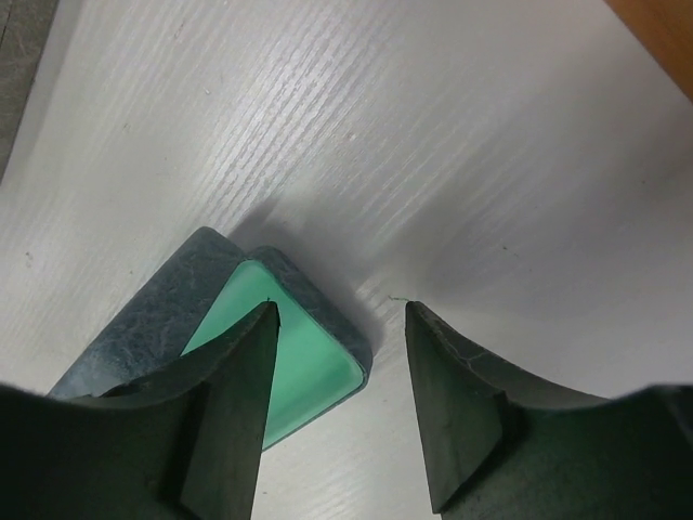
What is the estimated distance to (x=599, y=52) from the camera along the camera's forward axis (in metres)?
0.117

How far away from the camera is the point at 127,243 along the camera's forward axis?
184 mm

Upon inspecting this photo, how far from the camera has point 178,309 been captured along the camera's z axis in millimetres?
119

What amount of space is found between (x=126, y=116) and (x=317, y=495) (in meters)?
0.193

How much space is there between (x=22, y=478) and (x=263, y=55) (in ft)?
0.447

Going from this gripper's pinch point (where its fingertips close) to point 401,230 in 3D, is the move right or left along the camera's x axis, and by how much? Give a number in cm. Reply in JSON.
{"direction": "right", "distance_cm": 2.1}

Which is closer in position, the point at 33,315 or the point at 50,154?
the point at 50,154

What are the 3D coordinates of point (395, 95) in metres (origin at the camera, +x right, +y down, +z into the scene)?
(0.016, -0.053, 0.135)

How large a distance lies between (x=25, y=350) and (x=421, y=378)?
0.228 meters

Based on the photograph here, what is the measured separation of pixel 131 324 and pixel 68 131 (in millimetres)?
108

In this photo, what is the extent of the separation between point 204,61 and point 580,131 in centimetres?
12.5

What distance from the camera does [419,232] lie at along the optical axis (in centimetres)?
14.9

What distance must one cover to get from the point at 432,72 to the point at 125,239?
0.143 m

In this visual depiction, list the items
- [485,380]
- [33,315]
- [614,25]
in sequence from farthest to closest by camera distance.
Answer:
1. [33,315]
2. [614,25]
3. [485,380]

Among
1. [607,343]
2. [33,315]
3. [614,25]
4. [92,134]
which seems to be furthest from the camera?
[33,315]

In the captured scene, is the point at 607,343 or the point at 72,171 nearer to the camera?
the point at 607,343

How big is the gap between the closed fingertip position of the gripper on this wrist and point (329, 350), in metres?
0.022

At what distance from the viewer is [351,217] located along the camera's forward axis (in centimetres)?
15.3

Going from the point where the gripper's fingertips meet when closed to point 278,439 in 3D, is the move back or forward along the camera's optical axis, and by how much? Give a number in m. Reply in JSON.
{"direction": "forward", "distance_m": 0.045}

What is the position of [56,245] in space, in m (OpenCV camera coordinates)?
(-0.135, -0.007, 0.195)

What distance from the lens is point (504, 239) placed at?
0.142 m

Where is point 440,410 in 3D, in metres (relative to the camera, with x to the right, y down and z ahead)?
(0.021, 0.034, 0.095)

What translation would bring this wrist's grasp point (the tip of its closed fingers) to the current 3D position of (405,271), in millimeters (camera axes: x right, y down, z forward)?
(23, -13, 6)

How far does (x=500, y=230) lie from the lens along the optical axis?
141 mm

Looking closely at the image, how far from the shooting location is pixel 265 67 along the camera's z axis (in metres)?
0.142

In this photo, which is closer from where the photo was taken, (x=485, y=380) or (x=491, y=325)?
(x=485, y=380)

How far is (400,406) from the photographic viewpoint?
6.98 inches
